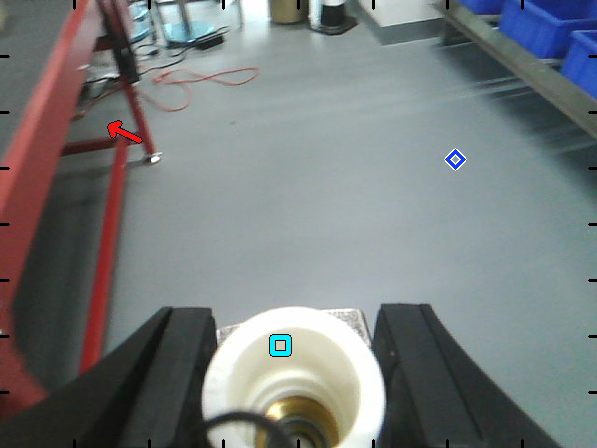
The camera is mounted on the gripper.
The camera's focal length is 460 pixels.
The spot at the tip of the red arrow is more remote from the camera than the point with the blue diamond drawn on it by 0.30 m.
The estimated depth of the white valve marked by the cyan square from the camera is 0.13 m.
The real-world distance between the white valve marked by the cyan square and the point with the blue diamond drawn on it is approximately 1.86 m.
